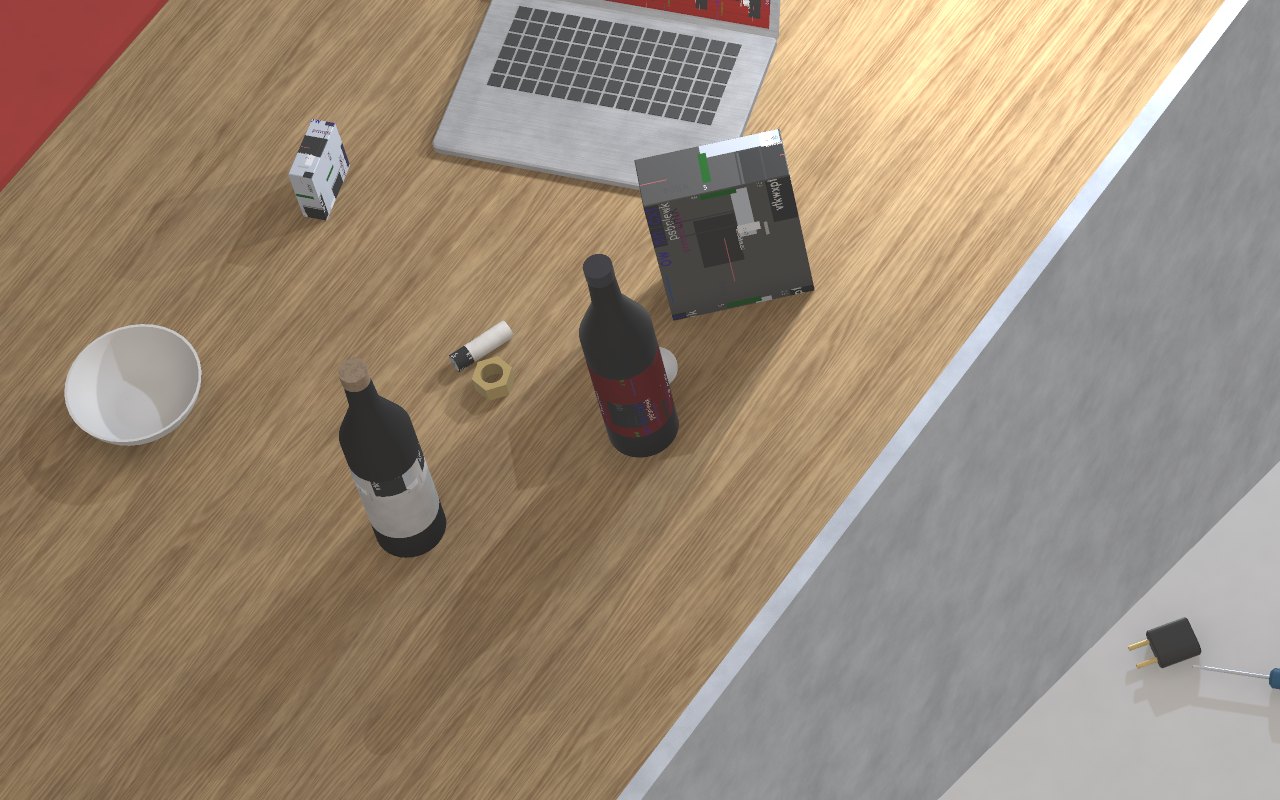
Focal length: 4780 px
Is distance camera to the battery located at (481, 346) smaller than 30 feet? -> Yes.
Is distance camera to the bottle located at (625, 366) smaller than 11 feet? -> No.
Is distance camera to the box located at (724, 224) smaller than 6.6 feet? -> No.
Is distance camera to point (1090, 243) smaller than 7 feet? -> No.
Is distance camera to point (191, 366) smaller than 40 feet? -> Yes.
